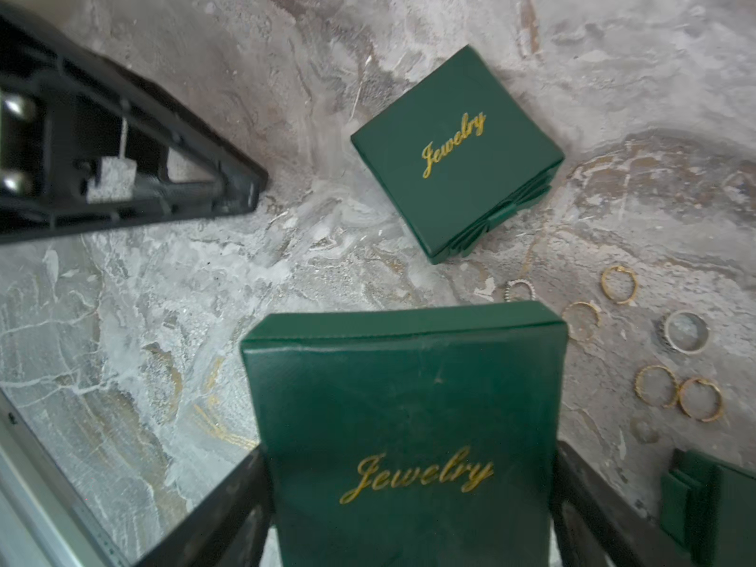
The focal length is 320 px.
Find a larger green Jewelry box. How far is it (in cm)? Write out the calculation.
Location: (463, 162)
Endpoints: (407, 92), (506, 218)
Apparent span = √((506 - 407)² + (218 - 92)²) = 160 px
True span ≈ 8.9 cm
Depth = focal length · true span / apparent span = 320 · 8.9 / 160 = 17.8 cm
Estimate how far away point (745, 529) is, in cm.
12.5
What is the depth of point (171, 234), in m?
0.237
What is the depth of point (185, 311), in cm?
22.5
